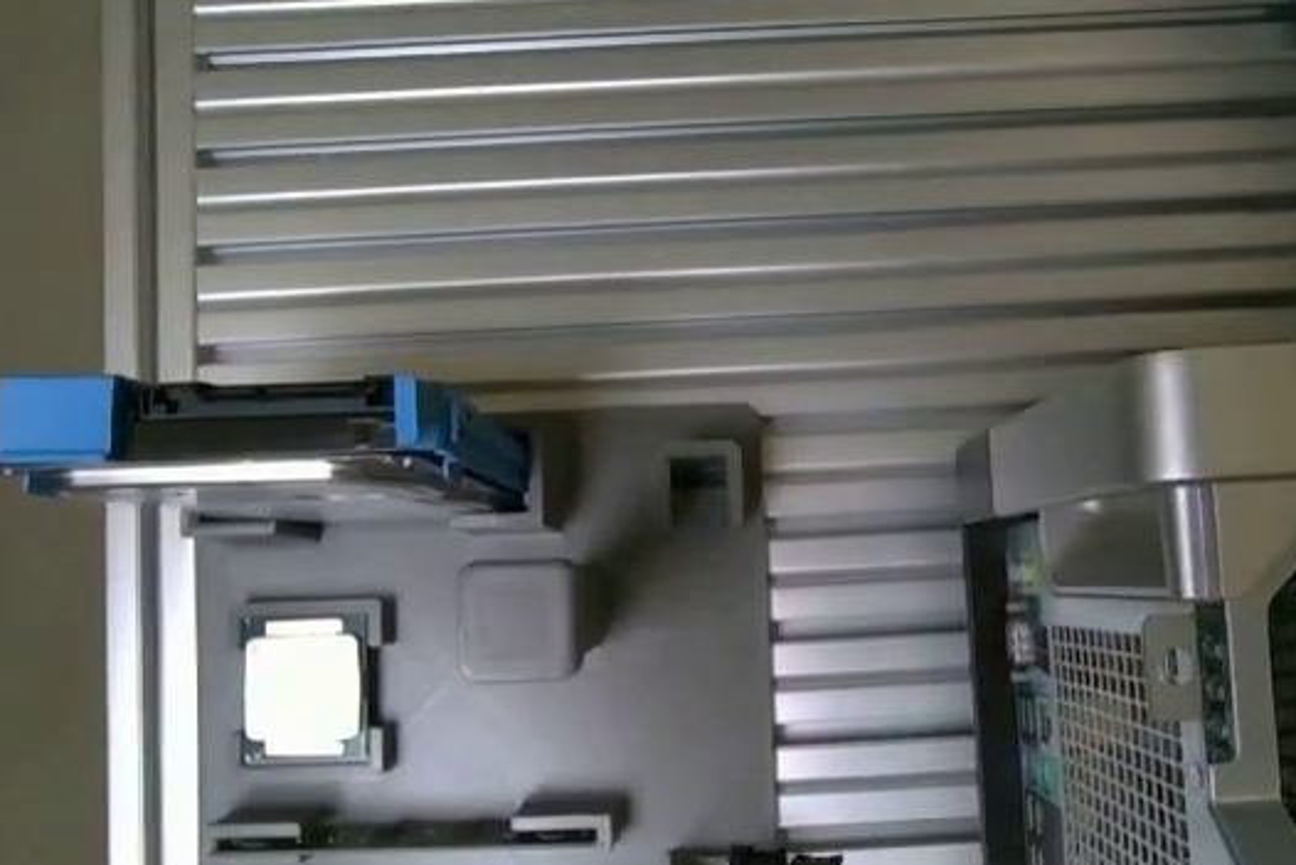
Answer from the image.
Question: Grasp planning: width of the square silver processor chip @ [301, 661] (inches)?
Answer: 1.7 inches

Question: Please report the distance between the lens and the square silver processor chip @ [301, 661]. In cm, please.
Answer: 35.2 centimeters

